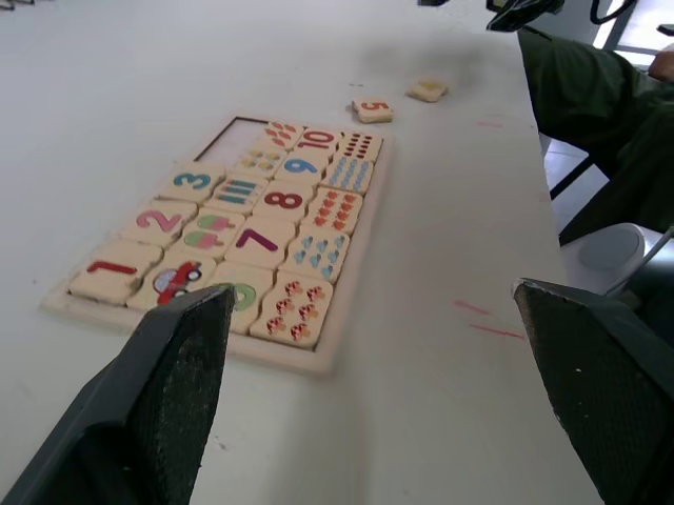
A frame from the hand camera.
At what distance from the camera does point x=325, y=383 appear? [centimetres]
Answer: 15.8 cm.
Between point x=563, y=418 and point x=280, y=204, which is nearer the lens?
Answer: Point x=563, y=418.
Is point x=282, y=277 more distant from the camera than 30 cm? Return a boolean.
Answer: False
